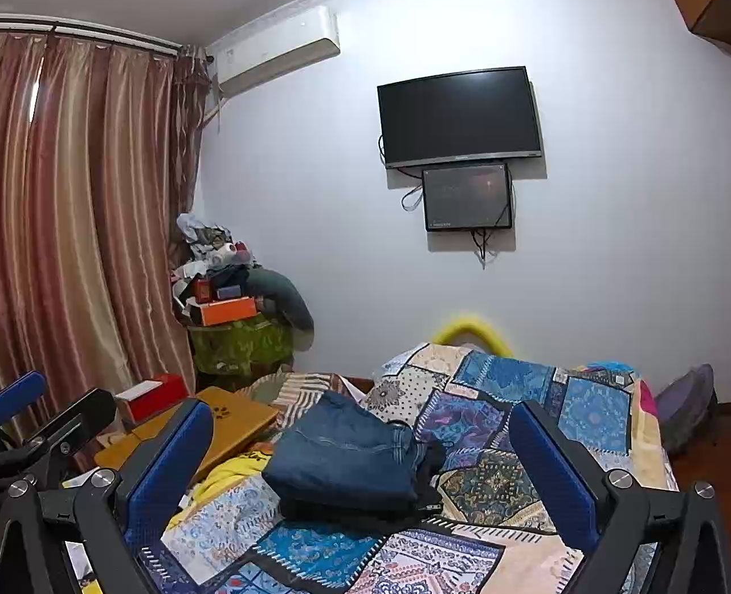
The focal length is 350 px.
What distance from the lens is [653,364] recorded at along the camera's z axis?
125.6cm

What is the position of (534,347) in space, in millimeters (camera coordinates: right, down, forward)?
(797, 233, 1514)

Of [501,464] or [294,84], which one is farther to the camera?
[294,84]

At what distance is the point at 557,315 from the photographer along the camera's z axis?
4.725 feet

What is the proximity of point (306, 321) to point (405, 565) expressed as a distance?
161.5 centimetres

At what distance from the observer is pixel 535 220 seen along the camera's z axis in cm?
140.3

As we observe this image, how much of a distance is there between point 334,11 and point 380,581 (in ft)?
7.712

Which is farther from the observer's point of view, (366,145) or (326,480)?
(366,145)

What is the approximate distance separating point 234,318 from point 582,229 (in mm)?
1664

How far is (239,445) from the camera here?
82.3cm

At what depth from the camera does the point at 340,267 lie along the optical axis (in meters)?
1.842

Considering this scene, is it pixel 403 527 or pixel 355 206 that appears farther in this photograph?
pixel 355 206

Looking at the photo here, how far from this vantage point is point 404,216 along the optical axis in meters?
1.651

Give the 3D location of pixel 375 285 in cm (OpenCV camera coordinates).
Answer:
(5.2, -5.6, 178.2)

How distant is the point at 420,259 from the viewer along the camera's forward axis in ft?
5.456

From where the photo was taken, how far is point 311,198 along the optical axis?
1828 mm

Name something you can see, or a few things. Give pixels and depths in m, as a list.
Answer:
- dark garment (368, 515): 0.463 m

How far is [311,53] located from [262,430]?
73.11 inches
